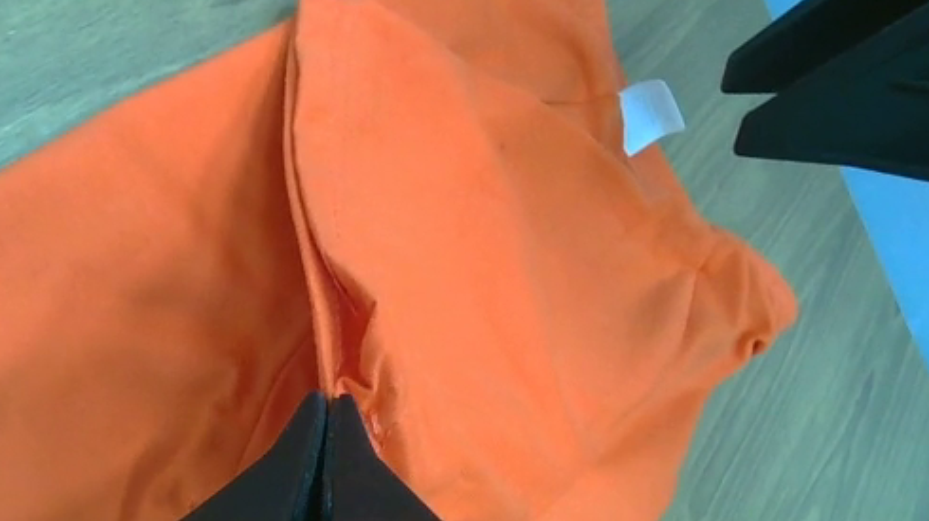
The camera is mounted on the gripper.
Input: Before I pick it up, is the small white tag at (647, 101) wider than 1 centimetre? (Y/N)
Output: Y
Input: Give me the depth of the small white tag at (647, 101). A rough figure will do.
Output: Roughly 12 inches from the viewpoint.
